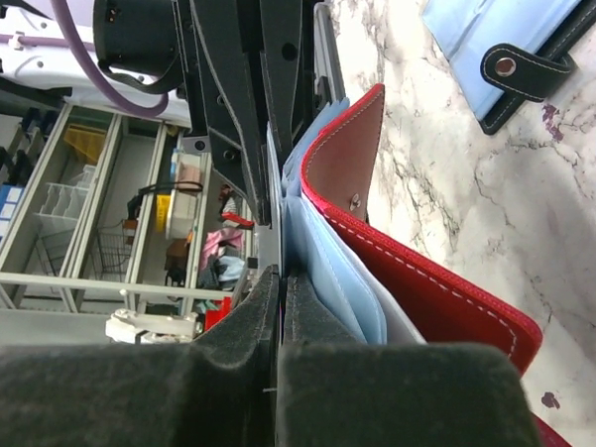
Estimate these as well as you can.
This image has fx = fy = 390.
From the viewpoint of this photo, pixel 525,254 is 21.5 centimeters away.
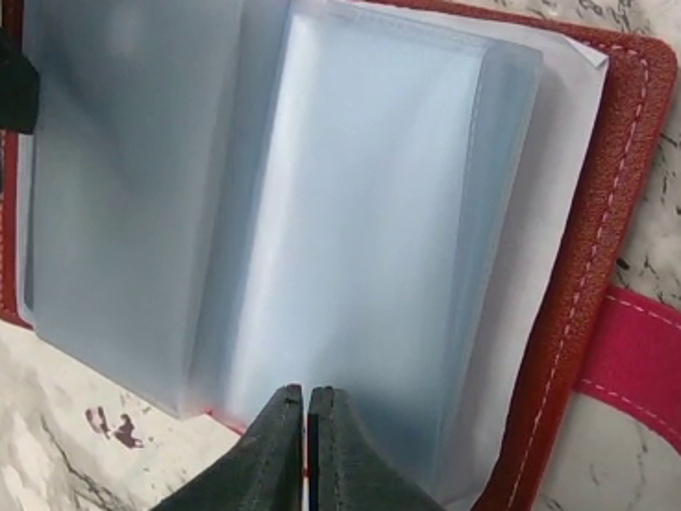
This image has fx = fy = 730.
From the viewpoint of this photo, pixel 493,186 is 12.1 centimeters away.
